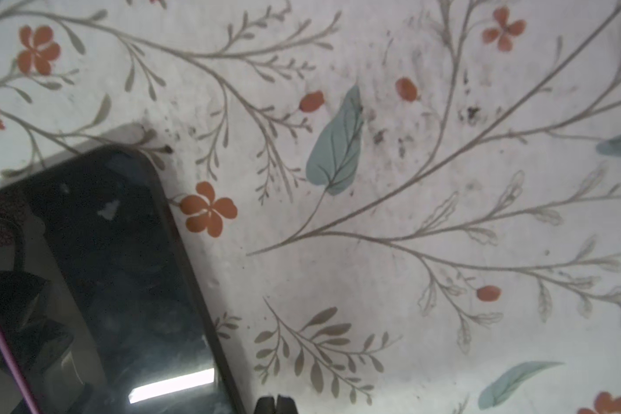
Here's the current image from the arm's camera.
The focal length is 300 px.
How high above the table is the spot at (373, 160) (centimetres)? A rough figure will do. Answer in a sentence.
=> Its height is 0 centimeters.
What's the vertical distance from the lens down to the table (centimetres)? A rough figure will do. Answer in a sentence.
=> The camera is at 10 centimeters.
